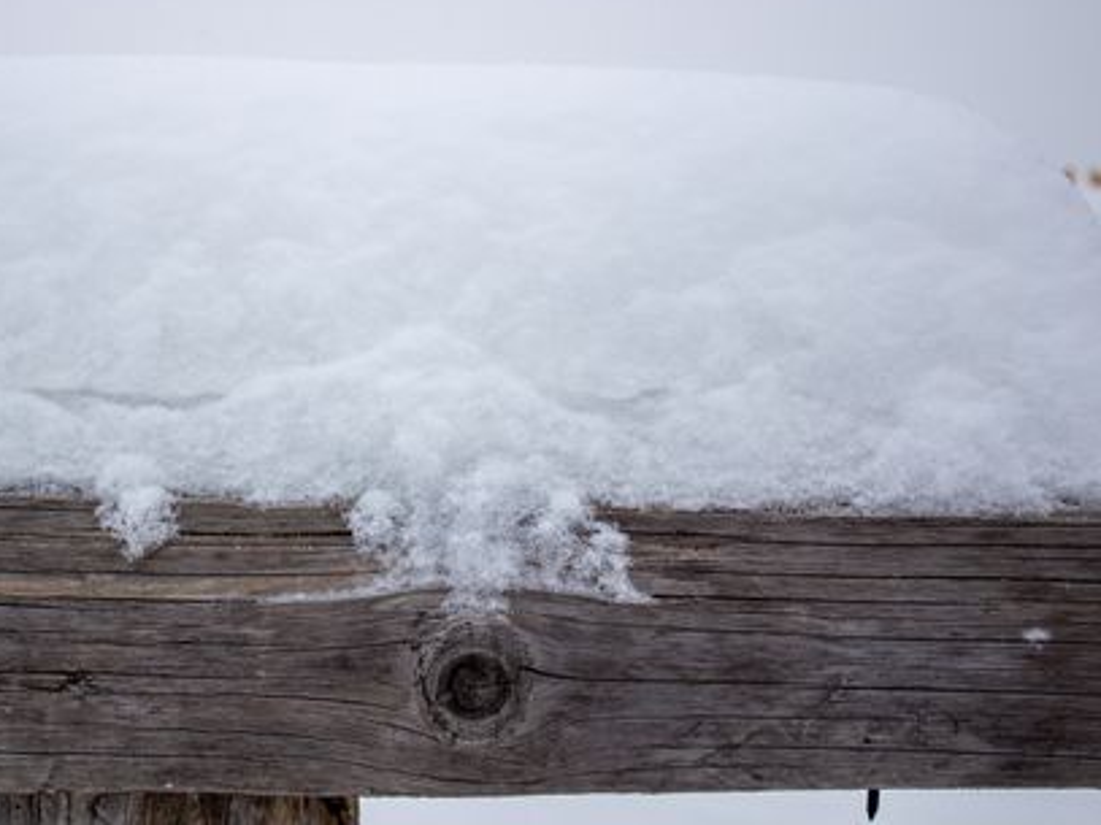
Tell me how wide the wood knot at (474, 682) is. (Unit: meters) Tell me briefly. About 0.035 m across.
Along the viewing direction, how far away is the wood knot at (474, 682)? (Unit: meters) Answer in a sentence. It's 0.408 m away.
